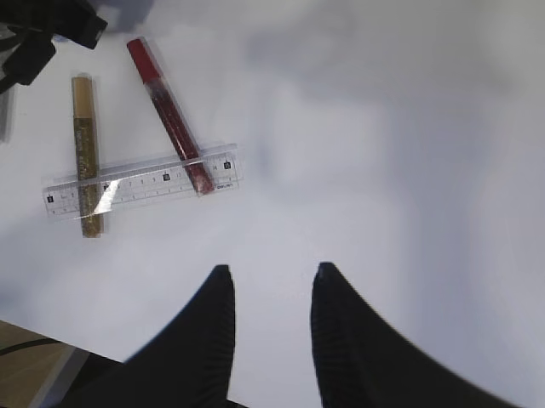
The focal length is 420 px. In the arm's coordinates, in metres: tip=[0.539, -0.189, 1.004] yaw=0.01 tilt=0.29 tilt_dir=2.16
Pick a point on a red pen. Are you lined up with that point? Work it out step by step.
Red pen: pixel (163, 102)
Where the gripper would land: (307, 170)
Offset right in the image ~ -0.112 m
Offset up in the image ~ 0.052 m
Image right, in the arm's axes = (cos(yaw), sin(yaw)) = (cos(0.01), sin(0.01)) = (1.000, 0.010)
Image up, in the arm's axes = (-sin(yaw), cos(yaw)) = (-0.010, 1.000)
Move = offset right * image right + offset up * image up = -0.112 * (1.000, 0.010) + 0.052 * (-0.010, 1.000) = (-0.113, 0.051) m
Target = tip + move = (0.539, -0.189) + (-0.113, 0.051) = (0.426, -0.138) m
Length of the move = sqrt((-0.113)**2 + 0.051**2) = 0.124 m
Lined up (within 0.02 m)? 0.124 >= 0.02, so no
